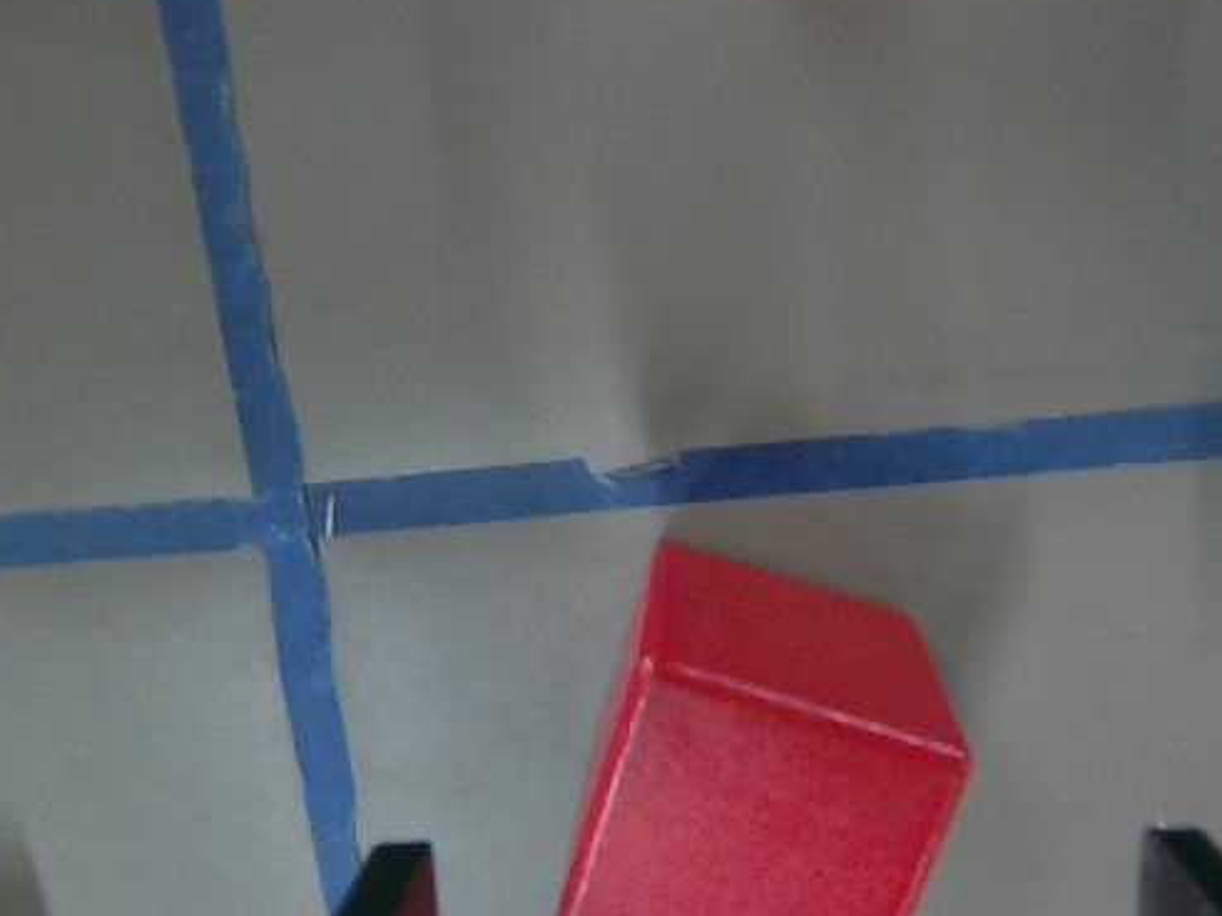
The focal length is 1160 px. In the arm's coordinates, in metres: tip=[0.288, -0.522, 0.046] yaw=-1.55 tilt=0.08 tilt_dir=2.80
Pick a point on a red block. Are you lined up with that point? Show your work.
Red block: pixel (780, 772)
Going straight down, the gripper lands at: (778, 842)
Error right in the image ≈ 0.001 m
Error up in the image ≈ 0.011 m
Image right, in the arm's axes = (cos(yaw), sin(yaw)) = (cos(-1.55), sin(-1.55)) = (0.021, -1.000)
Image up, in the arm's axes = (-sin(yaw), cos(yaw)) = (1.000, 0.021)
Move = error right × image right + error up × image up = 0.001 × (0.021, -1.000) + 0.011 × (1.000, 0.021) = (0.011, -0.001) m
Target = tip + move = (0.288, -0.522) + (0.011, -0.001) = (0.299, -0.523) m
Distance to move = √(0.011² + (-0.001)²) = 0.011 m
Lined up (within 0.02 m)? 0.011 < 0.02, so yes
